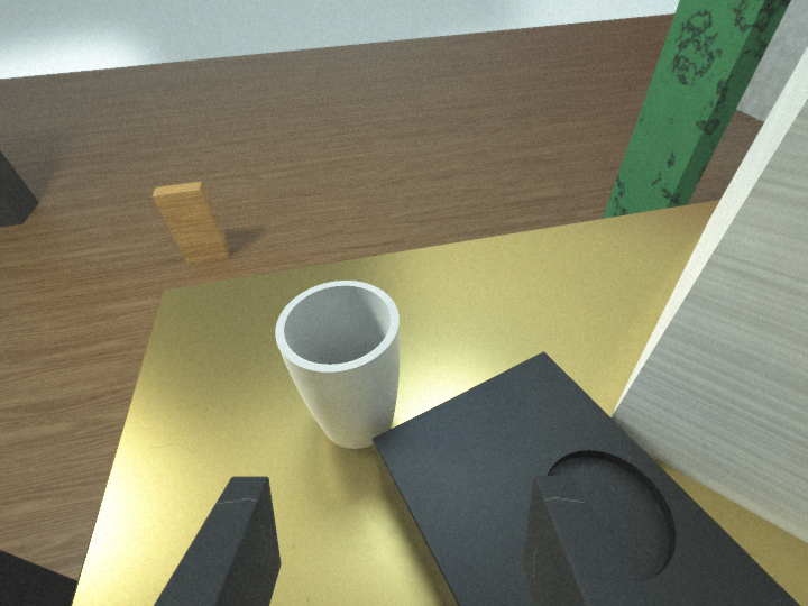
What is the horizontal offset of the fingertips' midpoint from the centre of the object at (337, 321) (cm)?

8.3

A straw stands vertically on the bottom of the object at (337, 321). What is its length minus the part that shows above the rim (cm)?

6.0

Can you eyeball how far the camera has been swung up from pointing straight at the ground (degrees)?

45

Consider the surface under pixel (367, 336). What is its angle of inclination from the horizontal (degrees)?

86

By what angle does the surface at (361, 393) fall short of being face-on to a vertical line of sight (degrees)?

88

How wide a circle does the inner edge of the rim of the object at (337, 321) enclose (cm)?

4.0

